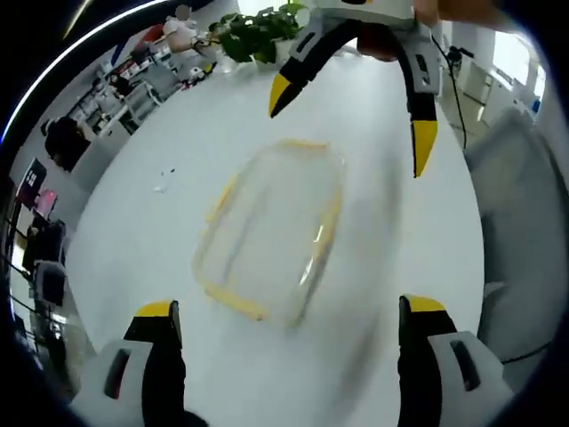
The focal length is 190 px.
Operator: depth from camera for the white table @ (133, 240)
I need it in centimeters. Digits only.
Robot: 28.2
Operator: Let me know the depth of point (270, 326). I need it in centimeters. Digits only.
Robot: 18.3
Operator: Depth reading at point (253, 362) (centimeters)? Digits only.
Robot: 16.3
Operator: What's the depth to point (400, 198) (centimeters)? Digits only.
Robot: 22.9
